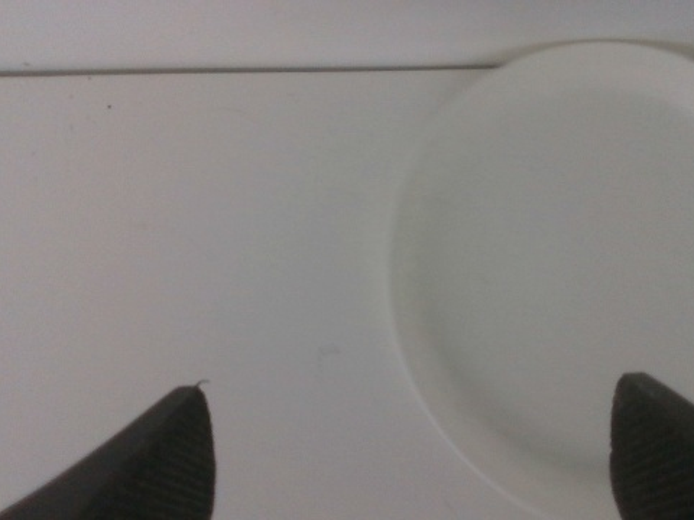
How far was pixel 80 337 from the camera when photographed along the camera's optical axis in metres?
0.272

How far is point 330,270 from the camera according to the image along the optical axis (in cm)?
27.5

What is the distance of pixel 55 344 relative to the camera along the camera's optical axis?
10.71 inches

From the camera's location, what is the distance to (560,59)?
0.922ft

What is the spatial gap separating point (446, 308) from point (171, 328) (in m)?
0.113

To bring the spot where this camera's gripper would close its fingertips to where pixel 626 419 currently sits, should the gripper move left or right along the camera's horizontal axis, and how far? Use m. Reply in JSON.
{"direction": "right", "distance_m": 0.035}

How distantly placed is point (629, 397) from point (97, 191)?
0.236m

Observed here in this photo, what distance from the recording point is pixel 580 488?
10.26 inches

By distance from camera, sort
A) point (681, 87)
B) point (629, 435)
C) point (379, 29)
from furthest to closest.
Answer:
point (681, 87) > point (379, 29) > point (629, 435)

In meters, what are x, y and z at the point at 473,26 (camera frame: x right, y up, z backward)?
(0.051, 0.094, -0.263)

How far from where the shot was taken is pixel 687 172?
0.282 meters

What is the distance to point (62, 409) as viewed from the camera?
0.881 feet

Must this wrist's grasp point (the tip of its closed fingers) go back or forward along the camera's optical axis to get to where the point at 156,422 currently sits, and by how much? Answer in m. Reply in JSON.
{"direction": "back", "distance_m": 0.017}

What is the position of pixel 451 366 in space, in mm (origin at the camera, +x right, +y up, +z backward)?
(43, -44, -268)

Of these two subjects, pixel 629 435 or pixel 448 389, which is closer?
pixel 629 435

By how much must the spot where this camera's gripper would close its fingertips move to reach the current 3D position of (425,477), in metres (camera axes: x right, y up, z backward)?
(0.020, -0.056, -0.143)

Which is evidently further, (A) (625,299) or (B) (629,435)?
(A) (625,299)

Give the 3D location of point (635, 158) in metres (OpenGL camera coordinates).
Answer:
(0.127, 0.045, -0.281)

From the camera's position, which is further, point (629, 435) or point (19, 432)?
point (19, 432)

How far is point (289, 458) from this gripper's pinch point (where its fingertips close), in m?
0.157

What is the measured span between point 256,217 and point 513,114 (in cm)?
12.1

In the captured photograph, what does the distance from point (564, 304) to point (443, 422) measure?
72 millimetres

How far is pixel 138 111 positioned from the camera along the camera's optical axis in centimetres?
28.5

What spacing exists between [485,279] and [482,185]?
0.134 ft

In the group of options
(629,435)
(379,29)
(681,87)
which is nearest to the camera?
(629,435)

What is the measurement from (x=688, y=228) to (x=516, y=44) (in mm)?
110

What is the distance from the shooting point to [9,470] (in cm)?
26.6
